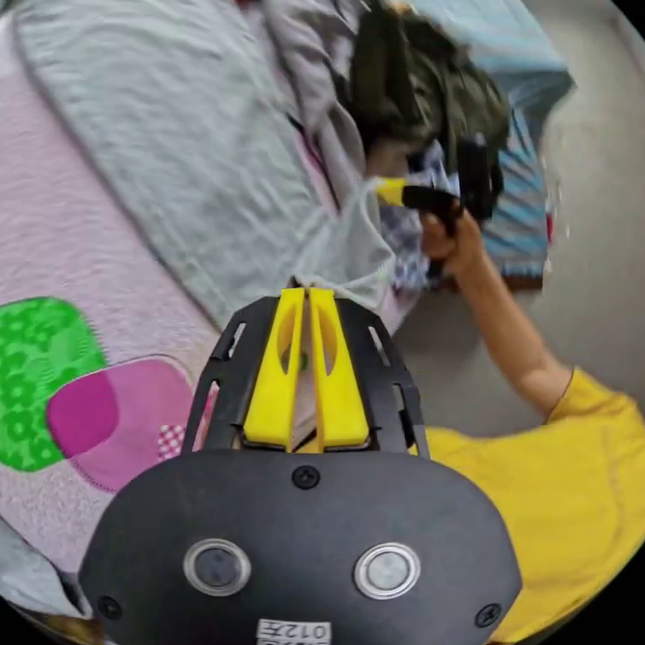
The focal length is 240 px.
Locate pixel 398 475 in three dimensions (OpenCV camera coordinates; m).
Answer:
(0.019, 0.037, 0.052)

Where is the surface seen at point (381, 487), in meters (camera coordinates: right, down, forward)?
(0.014, 0.039, 0.050)

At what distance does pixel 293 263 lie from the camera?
34.7 cm

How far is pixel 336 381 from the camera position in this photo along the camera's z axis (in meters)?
0.081

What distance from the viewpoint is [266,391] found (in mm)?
76

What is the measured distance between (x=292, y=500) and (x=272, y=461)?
0.035 ft

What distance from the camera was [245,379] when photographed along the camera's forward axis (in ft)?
0.254

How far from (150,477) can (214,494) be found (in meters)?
0.017

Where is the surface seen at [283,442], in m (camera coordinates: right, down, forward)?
(-0.011, 0.035, 0.065)

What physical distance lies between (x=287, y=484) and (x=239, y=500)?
12 mm

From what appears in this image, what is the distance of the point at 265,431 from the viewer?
66mm

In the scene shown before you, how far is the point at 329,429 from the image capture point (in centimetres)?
6.8

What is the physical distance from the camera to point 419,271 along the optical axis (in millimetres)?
569

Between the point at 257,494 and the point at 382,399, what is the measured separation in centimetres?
4.7

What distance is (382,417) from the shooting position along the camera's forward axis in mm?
71

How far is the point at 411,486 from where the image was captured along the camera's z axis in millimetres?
50
